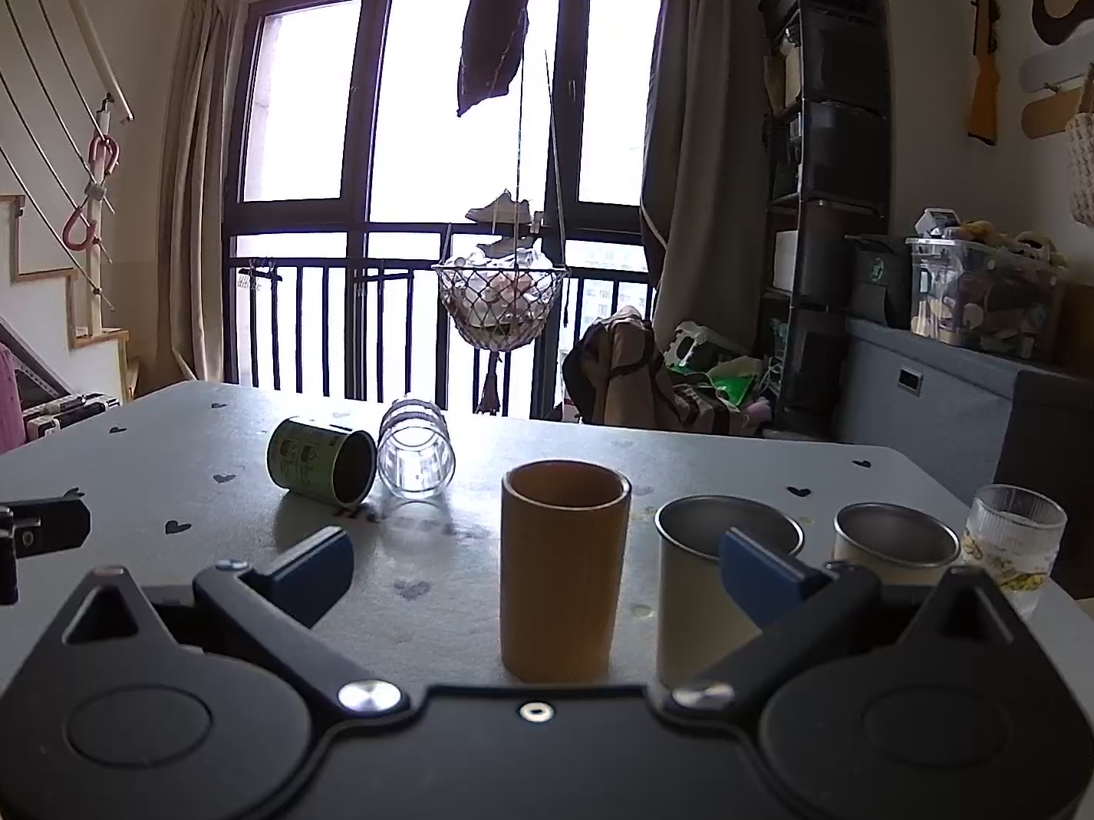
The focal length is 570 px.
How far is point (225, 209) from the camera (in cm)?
236.8
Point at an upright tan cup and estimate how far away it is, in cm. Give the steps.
Position in the image: (565, 568)
Opposite edges: (499, 570), (621, 573)
Size in the image = √((621 − 499)² + (573 − 570)²) = 122 px
Actual size ≈ 6.7 cm
Distance = focal length × actual size / size in the image = 570 × 6.7 / 122 = 31.3 cm
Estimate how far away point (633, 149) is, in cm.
211.4
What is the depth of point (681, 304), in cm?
201.7
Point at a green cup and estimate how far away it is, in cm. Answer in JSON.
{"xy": [319, 460], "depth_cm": 48.1}
